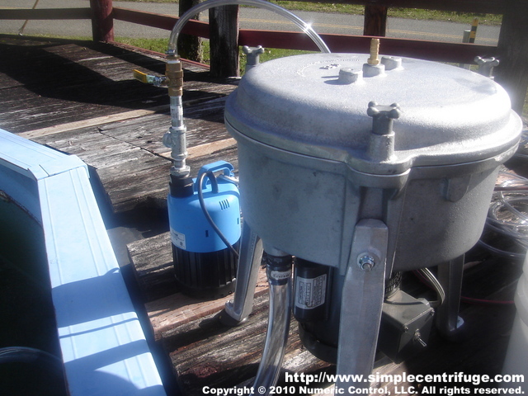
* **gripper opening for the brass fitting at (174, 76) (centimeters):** 3.3
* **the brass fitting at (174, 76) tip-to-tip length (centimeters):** 7.8
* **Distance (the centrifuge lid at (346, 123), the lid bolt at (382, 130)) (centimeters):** 6.3
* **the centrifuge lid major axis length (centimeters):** 43.5
